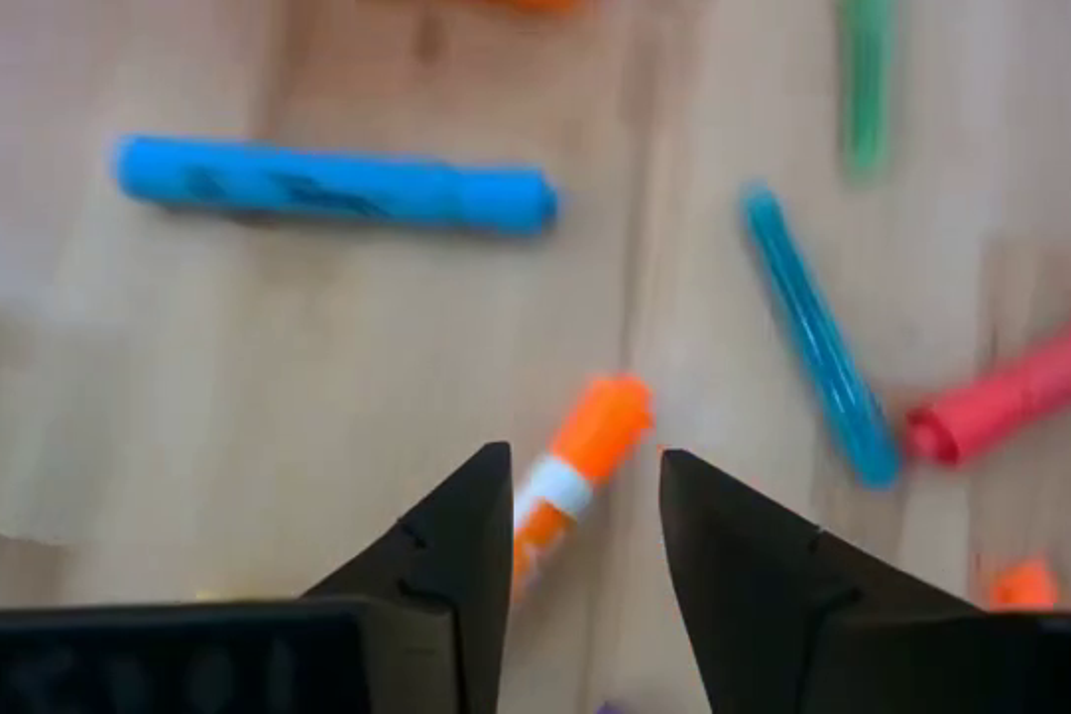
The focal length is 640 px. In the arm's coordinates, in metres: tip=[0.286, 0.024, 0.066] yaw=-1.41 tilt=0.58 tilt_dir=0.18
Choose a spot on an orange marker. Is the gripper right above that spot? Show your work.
Orange marker: at (570, 476)
Where the gripper would land: (580, 485)
Offset right in the image ≈ -0.002 m
Offset up in the image ≈ 0.002 m
Image right, in the arm's axes = (cos(yaw), sin(yaw)) = (cos(-1.41), sin(-1.41)) = (0.160, -0.987)
Image up, in the arm's axes = (-sin(yaw), cos(yaw)) = (0.987, 0.160)
Move = offset right × image right + offset up × image up = -0.002 × (0.160, -0.987) + 0.002 × (0.987, 0.160) = (0.002, 0.002) m
New position = tip + move = (0.286, 0.024) + (0.002, 0.002) = (0.288, 0.026) m
Length of the move = √(0.002² + 0.002²) = 0.003 m
Lined up (within 0.02 m)? 0.003 < 0.02, so yes
